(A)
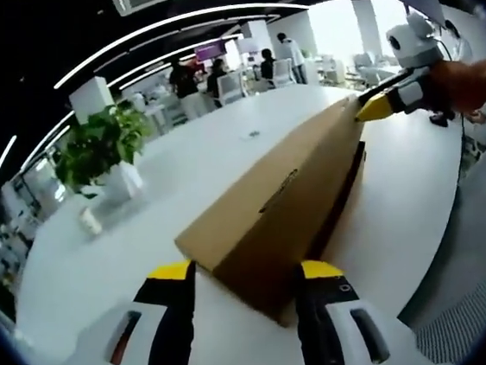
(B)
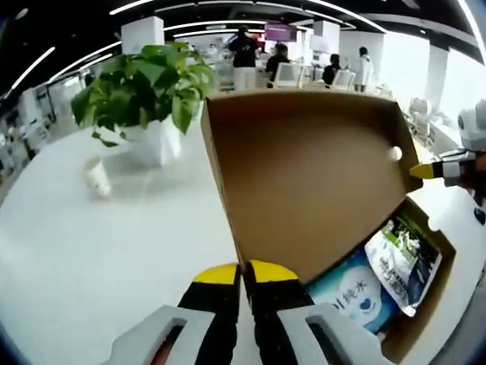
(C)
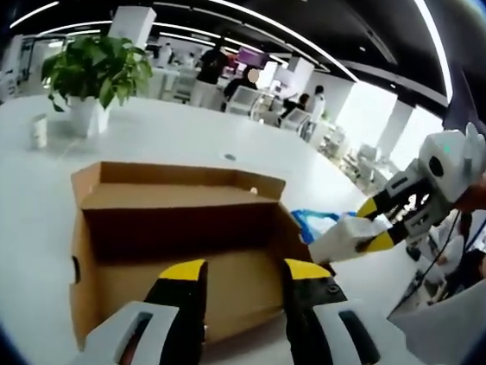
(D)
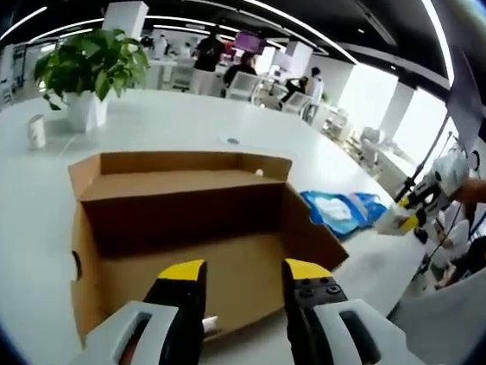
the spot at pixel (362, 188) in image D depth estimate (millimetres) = 594
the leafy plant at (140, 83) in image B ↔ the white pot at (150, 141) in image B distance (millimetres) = 143
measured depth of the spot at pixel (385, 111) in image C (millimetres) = 3656
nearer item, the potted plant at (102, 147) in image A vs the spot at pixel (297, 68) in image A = potted plant at (102, 147) in image A
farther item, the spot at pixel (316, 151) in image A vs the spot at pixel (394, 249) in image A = spot at pixel (394, 249) in image A
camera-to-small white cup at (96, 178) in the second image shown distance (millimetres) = 316
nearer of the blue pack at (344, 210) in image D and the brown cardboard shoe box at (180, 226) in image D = brown cardboard shoe box
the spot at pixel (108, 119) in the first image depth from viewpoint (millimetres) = 351
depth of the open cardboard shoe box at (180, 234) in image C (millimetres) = 239
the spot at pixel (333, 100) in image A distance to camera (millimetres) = 698
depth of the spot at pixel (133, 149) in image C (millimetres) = 422
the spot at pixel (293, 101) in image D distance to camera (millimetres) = 2970
